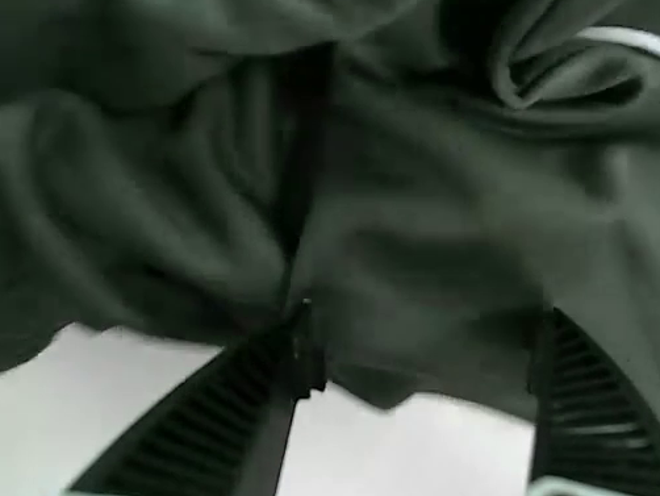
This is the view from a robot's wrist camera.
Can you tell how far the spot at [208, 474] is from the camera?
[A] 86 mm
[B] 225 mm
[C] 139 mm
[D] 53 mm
[A]
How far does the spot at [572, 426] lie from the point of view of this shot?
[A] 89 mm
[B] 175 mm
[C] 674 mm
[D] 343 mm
[A]
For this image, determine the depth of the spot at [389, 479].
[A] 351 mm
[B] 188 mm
[B]
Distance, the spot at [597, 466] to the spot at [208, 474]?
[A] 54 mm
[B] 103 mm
[A]
